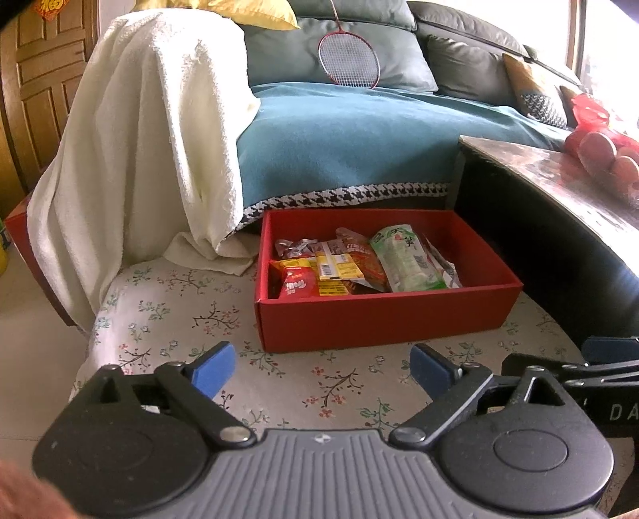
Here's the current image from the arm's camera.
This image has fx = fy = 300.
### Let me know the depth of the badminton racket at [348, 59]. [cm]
74.2 centimetres

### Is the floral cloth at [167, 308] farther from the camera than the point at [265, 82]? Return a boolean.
false

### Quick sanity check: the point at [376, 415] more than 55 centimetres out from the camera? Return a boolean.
false

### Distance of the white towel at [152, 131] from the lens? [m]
0.268 metres

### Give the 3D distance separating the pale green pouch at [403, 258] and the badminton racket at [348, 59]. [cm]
76.1 centimetres

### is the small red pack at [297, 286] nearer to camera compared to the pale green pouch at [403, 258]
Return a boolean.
true

